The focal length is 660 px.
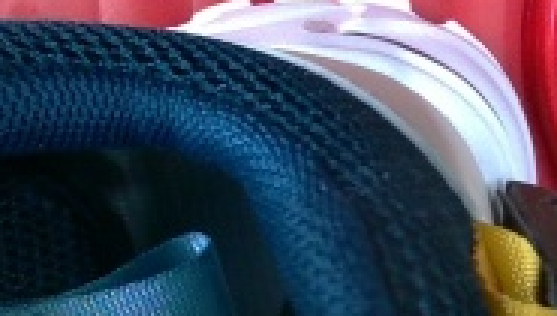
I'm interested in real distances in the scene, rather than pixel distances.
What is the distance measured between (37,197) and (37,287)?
0.48 inches

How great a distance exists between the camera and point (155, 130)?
81 millimetres

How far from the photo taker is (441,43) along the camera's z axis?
0.13 meters

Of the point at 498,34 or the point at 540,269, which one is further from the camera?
the point at 498,34

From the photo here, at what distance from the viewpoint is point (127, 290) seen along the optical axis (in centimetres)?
9.1

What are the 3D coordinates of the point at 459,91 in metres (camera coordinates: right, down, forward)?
(0.036, -0.013, 0.127)

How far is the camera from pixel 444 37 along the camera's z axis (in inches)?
5.16

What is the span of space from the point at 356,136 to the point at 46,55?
3.7cm

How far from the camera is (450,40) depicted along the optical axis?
13.1 cm

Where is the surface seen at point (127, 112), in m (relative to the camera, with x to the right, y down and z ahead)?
(-0.017, -0.005, 0.080)

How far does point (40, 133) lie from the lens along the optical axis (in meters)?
0.08

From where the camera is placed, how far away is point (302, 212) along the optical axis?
0.242ft

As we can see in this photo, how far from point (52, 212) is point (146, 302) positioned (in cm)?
1.7

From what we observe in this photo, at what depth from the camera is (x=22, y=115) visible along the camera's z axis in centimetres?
8.1

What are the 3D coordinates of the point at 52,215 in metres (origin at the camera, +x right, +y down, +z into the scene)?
(-0.030, 0.008, 0.094)

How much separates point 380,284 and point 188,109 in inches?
1.19

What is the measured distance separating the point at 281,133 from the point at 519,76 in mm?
86

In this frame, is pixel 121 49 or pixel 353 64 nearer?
pixel 121 49

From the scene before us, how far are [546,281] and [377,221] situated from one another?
1.05 inches

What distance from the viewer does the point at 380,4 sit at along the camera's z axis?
13.3cm
